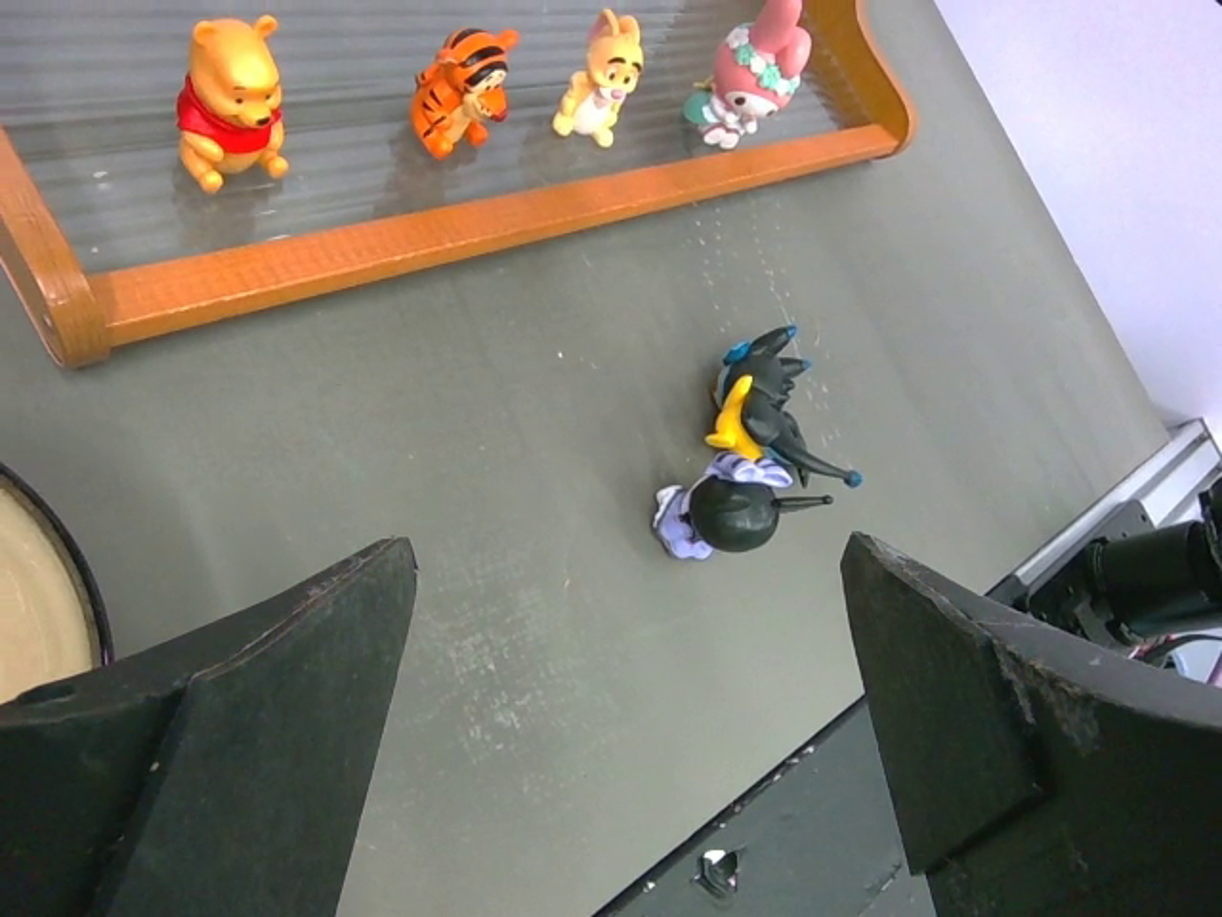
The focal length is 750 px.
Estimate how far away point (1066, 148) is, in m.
0.676
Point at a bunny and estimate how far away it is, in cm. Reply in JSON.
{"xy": [760, 58], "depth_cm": 34.7}
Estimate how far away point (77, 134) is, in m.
0.237
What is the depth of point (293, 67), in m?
0.288
